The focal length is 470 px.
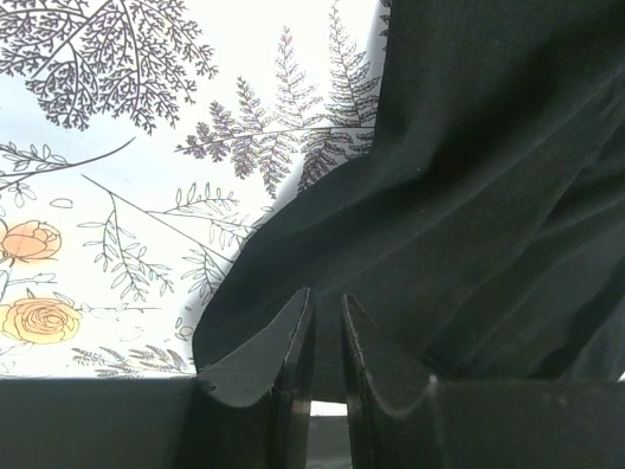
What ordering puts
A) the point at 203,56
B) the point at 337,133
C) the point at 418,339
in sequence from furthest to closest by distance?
1. the point at 418,339
2. the point at 337,133
3. the point at 203,56

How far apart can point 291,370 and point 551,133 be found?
0.464 feet

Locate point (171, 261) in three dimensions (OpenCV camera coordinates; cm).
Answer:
(-5.6, 1.1, 18.6)

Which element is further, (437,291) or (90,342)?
(437,291)

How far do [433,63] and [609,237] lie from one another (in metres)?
0.15

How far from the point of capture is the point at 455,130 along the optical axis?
17.6 cm

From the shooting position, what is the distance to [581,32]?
16.0cm

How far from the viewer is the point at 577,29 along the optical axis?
160 mm

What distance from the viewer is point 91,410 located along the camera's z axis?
33 mm

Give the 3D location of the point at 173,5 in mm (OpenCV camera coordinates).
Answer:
(-40, -65, 135)

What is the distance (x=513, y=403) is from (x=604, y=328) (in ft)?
0.98

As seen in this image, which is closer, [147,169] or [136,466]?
[136,466]

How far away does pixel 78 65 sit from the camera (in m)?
0.14

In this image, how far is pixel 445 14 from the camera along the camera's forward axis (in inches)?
5.91

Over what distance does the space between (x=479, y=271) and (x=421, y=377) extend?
154 millimetres

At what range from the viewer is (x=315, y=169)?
0.584ft

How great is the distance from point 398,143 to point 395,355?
9.8 centimetres

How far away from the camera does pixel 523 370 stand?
0.983 ft

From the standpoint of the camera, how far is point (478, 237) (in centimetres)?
20.8

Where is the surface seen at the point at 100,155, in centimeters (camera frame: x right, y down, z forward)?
(-7.0, -2.6, 15.6)

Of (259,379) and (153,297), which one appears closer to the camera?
(259,379)

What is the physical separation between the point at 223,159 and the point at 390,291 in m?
0.10

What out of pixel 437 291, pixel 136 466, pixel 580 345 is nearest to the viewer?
pixel 136 466
